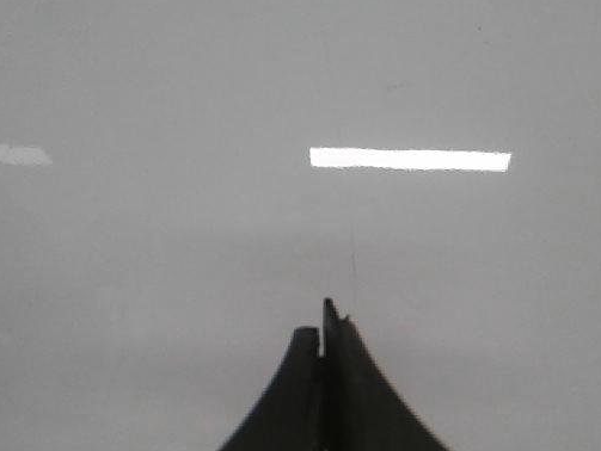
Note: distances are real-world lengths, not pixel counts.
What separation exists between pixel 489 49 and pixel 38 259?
0.885 feet

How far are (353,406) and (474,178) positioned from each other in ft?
0.780

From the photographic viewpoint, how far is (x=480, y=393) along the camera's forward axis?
298mm

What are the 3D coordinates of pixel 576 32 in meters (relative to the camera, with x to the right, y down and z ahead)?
(0.142, -0.099, 0.300)

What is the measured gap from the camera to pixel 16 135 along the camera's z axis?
0.334m

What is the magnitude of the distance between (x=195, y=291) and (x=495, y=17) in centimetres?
21.6

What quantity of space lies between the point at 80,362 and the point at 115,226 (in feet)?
0.257

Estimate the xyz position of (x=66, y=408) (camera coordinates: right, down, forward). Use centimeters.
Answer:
(-13.0, 10.2, 33.7)

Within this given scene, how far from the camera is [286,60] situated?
12.38 inches

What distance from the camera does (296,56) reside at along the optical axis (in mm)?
314

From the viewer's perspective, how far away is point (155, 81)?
32.3cm

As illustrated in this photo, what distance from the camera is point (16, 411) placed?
341 mm

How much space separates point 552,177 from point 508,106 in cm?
4.2

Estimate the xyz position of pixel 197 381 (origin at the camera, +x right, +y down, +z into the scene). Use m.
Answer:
(-0.056, 0.084, 0.324)

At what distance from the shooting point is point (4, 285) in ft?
1.110

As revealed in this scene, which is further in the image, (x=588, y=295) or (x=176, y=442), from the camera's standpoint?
(x=176, y=442)

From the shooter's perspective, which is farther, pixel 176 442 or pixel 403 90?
pixel 176 442

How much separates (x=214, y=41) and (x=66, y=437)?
0.769 feet

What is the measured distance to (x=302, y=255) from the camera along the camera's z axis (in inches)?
12.35

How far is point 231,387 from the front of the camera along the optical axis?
32.2 centimetres
